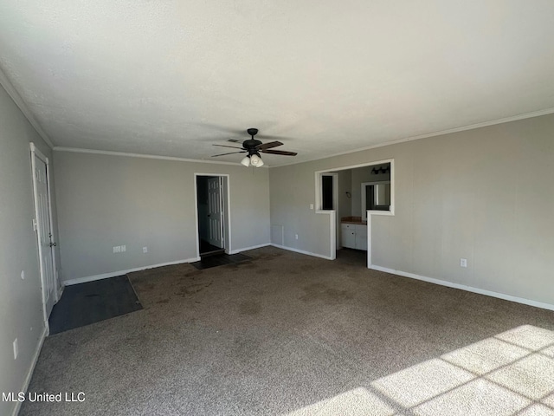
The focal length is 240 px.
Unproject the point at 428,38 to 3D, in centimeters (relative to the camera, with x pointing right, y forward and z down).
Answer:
(97, 155, -108)

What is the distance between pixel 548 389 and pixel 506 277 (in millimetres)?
1890

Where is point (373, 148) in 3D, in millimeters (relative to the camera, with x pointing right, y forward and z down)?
(1857, 4688, -1141)

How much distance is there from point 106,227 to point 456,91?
5708 millimetres

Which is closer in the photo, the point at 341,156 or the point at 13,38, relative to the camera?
the point at 13,38

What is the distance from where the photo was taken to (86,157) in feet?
14.6

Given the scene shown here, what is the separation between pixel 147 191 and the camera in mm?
5125

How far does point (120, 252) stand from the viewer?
4.84 metres

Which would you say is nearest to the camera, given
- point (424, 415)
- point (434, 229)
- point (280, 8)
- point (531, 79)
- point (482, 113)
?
point (280, 8)

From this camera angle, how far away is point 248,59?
172cm

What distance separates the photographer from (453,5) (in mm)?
1295

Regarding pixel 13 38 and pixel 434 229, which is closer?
pixel 13 38

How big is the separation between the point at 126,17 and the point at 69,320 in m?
3.50

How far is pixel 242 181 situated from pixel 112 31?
5234 millimetres

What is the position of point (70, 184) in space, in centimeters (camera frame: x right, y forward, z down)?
(-365, 431, -42)

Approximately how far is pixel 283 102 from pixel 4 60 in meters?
2.10

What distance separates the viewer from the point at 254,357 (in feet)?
7.44

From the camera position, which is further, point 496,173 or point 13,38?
point 496,173

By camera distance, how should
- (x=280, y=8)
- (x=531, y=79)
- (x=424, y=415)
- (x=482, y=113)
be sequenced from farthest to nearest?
(x=482, y=113), (x=531, y=79), (x=424, y=415), (x=280, y=8)

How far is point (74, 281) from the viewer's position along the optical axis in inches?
172

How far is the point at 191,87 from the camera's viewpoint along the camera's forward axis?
6.99ft

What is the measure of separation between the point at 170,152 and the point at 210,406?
4334 millimetres

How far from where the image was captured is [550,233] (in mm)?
2984
